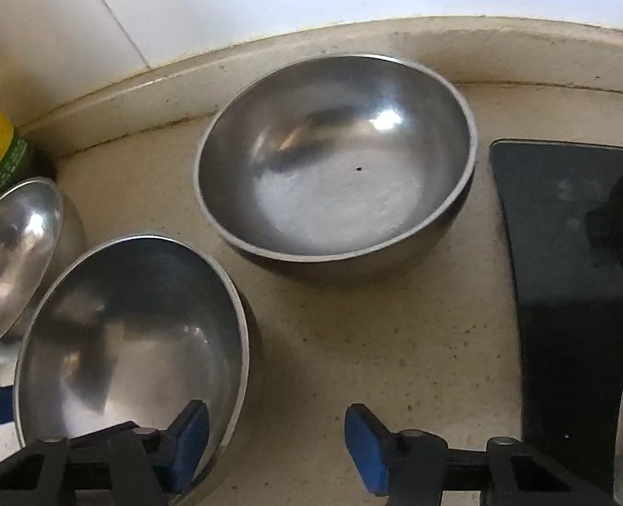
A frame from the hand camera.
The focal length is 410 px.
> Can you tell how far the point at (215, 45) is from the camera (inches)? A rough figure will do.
10in from the camera.
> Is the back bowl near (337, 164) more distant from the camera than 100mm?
yes
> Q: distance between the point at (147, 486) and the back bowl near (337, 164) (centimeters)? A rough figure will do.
My estimate is 16cm.
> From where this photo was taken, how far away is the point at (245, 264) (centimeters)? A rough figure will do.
Maybe 21cm.
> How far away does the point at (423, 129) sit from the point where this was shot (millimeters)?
It's 172mm away.
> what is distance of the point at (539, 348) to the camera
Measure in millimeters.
Maybe 151mm.
